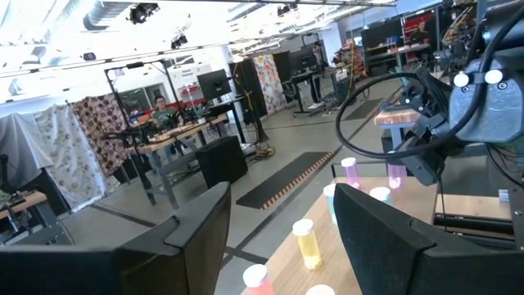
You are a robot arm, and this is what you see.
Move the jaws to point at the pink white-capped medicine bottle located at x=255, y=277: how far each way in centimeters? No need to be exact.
2 to the left, 17 down
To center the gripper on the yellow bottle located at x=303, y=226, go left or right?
right
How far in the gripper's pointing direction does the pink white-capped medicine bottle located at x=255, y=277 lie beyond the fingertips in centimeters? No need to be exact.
12
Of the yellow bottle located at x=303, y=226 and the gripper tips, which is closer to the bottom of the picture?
the yellow bottle located at x=303, y=226
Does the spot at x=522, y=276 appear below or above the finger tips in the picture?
below
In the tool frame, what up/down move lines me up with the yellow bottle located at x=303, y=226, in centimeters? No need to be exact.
15 down
